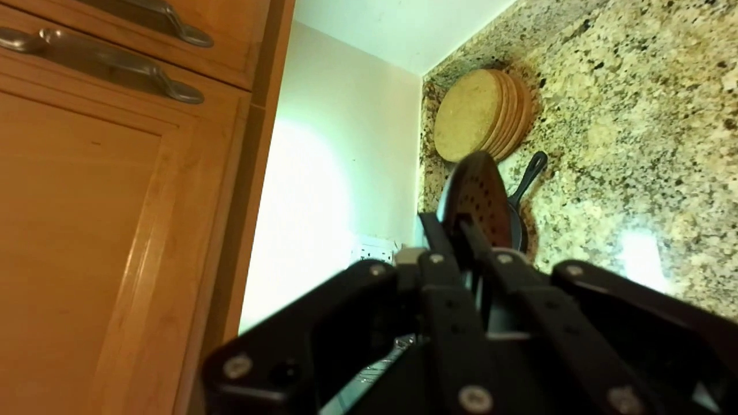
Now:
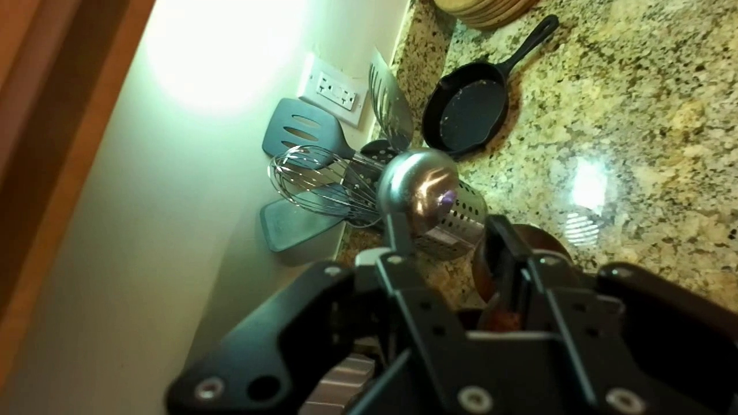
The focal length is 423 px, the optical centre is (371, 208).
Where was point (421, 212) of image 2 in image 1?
hidden
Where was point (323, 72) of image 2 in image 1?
[362, 244]
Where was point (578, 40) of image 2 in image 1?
[568, 167]
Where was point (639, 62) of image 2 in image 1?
[625, 181]
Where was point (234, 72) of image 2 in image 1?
[292, 271]
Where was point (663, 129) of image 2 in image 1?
[666, 241]
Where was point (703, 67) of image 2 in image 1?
[681, 181]
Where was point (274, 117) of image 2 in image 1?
hidden
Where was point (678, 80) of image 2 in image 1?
[664, 195]
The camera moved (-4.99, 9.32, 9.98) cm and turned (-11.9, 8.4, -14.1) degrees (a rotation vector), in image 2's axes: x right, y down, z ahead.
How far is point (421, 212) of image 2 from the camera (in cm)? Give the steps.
In image 1: hidden, so can't triangulate
Depth ≈ 39.7 cm
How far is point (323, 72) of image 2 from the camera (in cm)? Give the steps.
In image 1: (362, 244)
Lens distortion: small
With the camera's turn undone = (362, 244) rotated by (11.9, -8.4, 14.1) degrees = (302, 145)
Shift in y = 145 - 72 = 73 px
Pixels from centre = 145 - 208 = -63 px
Depth = (focal length × move down - pixels from centre × move ahead) / shift = (423 × 9.32 - (-63) × 9.98) / 73 = (3942.36 - (-628.74)) / 73 = 4571.1 / 73 = 62.6 cm
